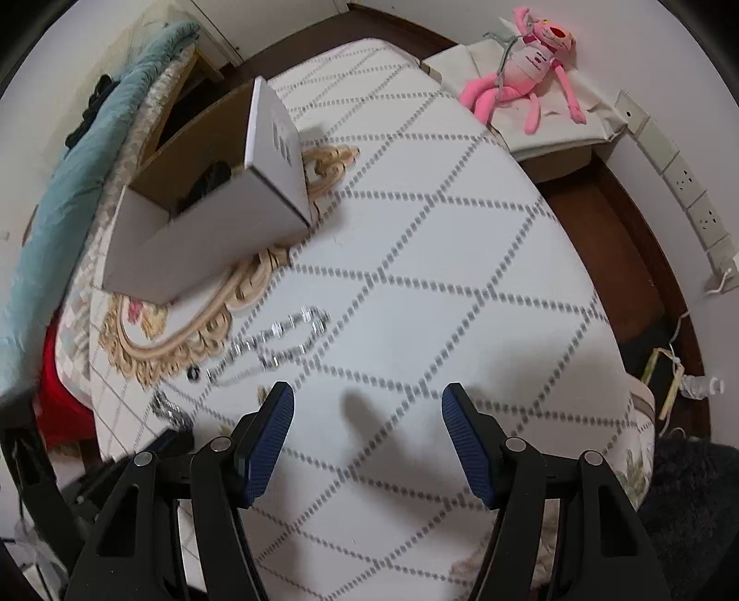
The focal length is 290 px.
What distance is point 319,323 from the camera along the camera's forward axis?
0.166 m

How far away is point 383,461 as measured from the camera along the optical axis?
0.455ft

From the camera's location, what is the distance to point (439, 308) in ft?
0.484

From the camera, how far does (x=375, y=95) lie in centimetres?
19.9

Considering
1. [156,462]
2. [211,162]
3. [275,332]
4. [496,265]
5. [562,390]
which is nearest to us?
[156,462]

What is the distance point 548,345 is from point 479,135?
0.148 meters

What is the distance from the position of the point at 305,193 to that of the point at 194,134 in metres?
0.127

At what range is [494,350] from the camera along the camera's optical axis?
0.134m

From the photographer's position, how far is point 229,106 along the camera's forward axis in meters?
0.164

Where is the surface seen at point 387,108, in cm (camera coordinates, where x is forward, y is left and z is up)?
(19.0, -1.7, 17.0)

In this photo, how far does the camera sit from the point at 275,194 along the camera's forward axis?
142 millimetres

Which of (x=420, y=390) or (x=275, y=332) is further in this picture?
(x=275, y=332)

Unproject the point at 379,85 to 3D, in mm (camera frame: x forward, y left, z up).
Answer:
(201, -12, 212)

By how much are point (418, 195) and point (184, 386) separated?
0.734 ft

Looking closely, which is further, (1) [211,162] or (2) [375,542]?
(1) [211,162]

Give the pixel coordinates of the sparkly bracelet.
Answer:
(277,341)

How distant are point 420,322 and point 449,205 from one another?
74mm

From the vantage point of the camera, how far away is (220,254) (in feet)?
0.590

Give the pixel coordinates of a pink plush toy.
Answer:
(530, 74)
